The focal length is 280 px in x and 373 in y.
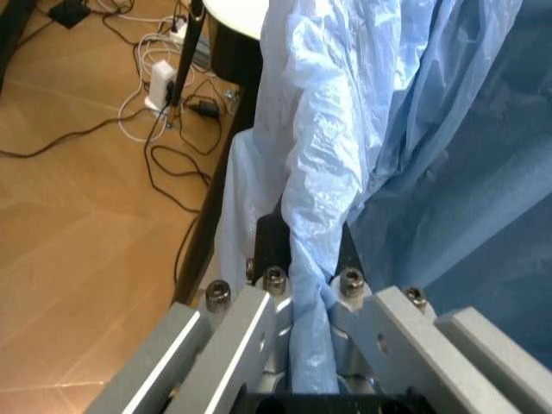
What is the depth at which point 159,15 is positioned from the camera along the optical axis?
60.31 inches

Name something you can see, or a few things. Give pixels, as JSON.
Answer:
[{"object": "crinkled light-blue bag", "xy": [327, 129]}]

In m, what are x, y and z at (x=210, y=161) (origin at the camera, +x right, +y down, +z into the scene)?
(-0.276, -0.152, 1.183)

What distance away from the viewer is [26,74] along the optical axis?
1.005m

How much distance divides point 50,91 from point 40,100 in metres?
0.049

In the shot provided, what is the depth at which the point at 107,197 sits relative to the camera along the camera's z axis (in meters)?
0.918

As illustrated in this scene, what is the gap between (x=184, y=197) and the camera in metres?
1.047

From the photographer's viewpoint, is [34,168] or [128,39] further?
[128,39]

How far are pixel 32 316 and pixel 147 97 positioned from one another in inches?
30.32

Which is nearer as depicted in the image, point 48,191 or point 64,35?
point 48,191

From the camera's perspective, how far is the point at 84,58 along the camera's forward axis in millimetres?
1160

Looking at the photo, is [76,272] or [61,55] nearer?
[76,272]

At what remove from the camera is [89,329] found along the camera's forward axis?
730 mm

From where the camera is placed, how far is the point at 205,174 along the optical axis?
1143mm

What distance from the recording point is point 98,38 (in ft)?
4.099

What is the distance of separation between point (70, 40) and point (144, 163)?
573mm

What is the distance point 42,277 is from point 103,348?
0.222 m

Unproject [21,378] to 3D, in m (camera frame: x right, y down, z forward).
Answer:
(-0.582, 0.289, 0.632)
